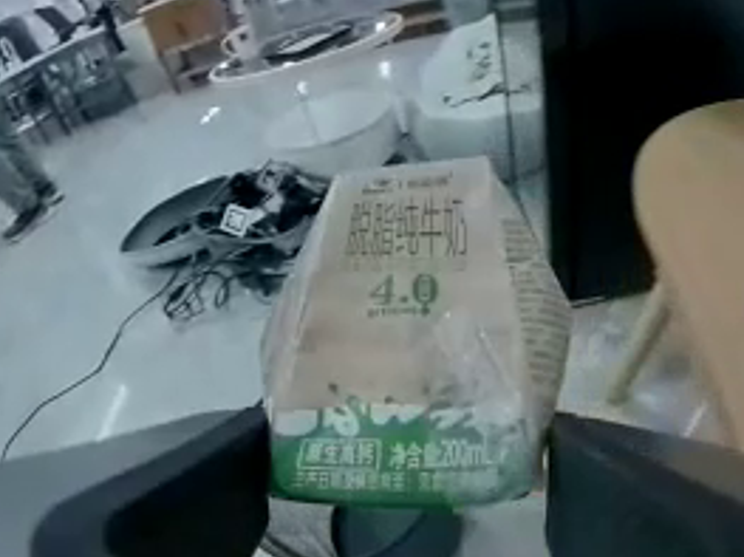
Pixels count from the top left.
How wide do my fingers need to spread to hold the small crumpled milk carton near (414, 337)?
Approximately 73 mm
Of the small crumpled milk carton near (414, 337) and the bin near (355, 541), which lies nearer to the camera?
The small crumpled milk carton
